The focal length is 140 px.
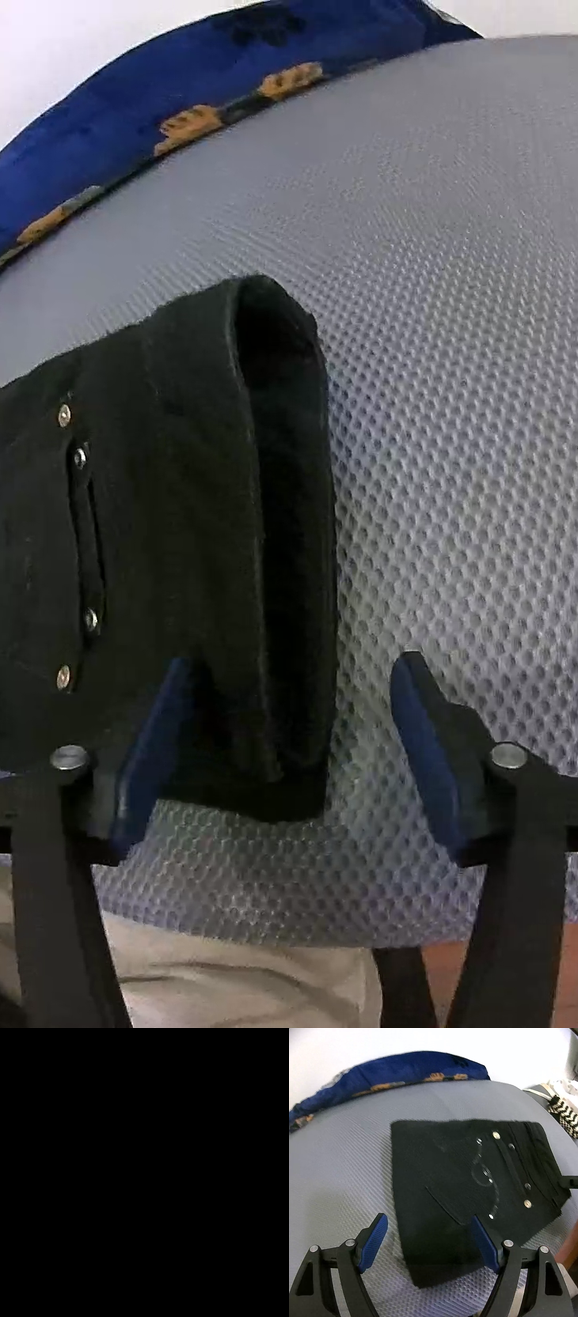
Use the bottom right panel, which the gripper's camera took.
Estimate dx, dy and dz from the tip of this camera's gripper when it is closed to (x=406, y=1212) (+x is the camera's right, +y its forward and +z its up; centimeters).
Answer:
(-2.5, 1.7, -0.4)

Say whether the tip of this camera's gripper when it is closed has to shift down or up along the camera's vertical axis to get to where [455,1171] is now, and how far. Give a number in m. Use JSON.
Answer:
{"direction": "up", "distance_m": 0.041}

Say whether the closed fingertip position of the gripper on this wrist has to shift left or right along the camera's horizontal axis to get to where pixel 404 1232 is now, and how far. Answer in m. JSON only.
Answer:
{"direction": "left", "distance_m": 0.026}

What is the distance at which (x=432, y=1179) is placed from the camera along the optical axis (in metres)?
0.159

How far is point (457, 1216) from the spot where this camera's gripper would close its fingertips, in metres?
0.034

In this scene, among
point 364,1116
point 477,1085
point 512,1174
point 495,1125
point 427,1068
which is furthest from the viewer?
point 477,1085

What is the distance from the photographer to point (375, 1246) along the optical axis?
0.246 ft

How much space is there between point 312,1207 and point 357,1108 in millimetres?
285

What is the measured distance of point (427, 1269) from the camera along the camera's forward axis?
0.115 m

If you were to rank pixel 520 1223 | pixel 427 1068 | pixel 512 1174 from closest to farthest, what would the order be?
pixel 520 1223 → pixel 512 1174 → pixel 427 1068

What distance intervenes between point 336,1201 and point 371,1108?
253 millimetres

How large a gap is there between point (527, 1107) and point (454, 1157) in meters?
0.435

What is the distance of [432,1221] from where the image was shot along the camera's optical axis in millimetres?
138

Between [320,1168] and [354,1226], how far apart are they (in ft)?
0.486

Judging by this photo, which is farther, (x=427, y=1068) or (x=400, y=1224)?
(x=427, y=1068)

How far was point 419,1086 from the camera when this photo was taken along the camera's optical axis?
0.378 m

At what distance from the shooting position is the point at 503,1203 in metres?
0.150

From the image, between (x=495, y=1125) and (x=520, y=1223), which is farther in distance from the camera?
(x=495, y=1125)

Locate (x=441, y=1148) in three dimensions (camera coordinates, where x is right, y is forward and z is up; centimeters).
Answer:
(1.0, 17.6, 3.1)

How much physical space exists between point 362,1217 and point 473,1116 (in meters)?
0.299

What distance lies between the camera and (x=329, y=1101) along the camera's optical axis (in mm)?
304

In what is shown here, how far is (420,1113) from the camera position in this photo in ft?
0.940

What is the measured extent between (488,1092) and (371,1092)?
39.3 centimetres

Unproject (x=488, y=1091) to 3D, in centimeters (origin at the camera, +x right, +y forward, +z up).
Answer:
(19.3, 39.4, 28.5)

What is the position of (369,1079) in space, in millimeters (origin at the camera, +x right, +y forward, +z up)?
(-187, 304, 281)

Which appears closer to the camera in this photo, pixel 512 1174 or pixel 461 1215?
pixel 461 1215

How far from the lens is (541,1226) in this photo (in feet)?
0.466
